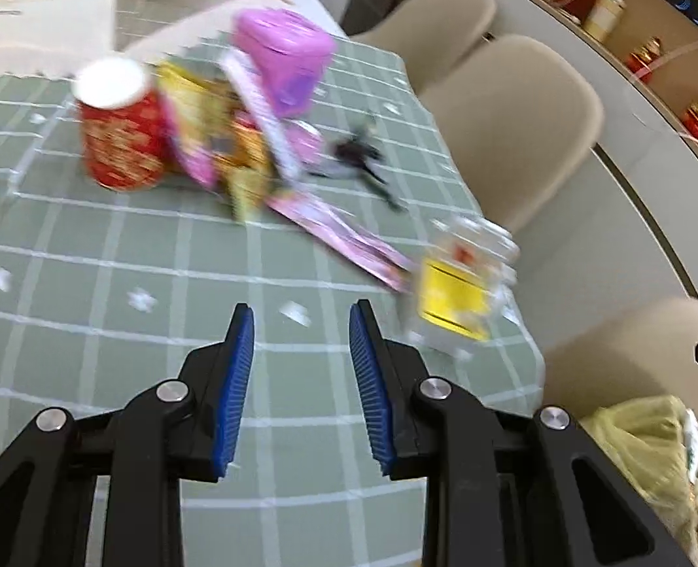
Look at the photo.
Find any wrappers and give the pixel. It may not be in the frame, in which case answer 'unknown'.
Answer:
<225, 142>
please estimate depth for the tablecloth located at <55, 299>
Report lengths in centimetres. Just the number. It may not be in the frame, in which case answer 'unknown'.
Answer:
20
Is there a can in view? Answer yes or no.
Answer:
Yes.
Which one is closer to the lens, the spot at pixel <495, 129> or the purple box, in this image? It may not be in the frame, in which case answer 'unknown'.
Answer:
purple box
